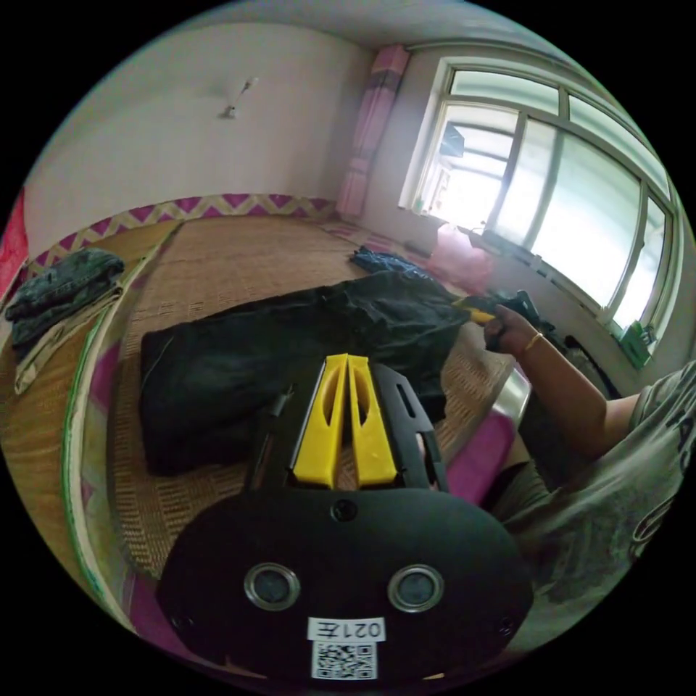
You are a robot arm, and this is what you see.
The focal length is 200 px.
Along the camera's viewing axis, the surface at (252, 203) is 1563 millimeters out.
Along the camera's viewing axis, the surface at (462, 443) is 309 millimeters out.
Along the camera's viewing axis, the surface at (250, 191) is 1467 millimeters out.
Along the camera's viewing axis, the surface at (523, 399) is 432 millimeters out.
